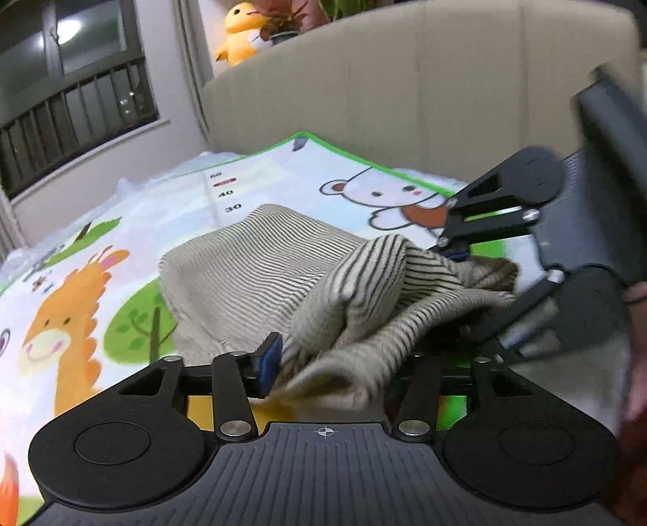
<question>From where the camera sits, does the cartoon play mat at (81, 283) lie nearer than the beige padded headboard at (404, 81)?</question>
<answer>yep</answer>
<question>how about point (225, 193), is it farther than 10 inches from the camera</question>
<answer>yep</answer>
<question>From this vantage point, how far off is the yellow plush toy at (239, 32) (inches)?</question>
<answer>36.7 inches</answer>
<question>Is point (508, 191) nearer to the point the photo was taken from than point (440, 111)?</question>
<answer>yep</answer>
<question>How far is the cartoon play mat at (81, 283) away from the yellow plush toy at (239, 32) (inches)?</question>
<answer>44.9 inches</answer>
